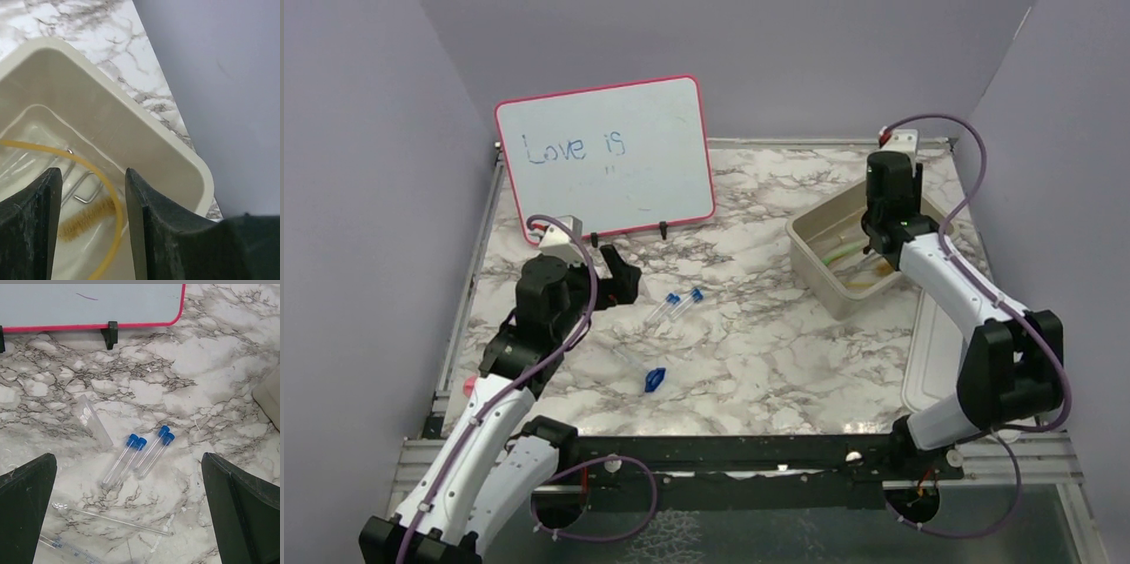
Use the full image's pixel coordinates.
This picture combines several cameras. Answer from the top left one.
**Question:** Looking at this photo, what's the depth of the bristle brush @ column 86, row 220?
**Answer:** Roughly 0.314 m from the viewpoint.

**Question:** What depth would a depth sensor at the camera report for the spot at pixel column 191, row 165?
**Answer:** Roughly 0.242 m.

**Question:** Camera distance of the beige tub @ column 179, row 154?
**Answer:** Around 0.237 m.

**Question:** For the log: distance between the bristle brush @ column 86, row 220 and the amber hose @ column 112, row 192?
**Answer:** I get 0.049 m.

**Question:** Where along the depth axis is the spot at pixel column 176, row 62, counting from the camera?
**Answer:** Roughly 0.470 m from the viewpoint.

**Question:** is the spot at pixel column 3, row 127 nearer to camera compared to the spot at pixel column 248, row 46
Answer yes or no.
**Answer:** yes

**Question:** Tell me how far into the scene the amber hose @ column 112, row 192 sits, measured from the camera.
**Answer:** About 0.332 m.

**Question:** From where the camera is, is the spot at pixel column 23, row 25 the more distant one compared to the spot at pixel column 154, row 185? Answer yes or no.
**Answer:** yes

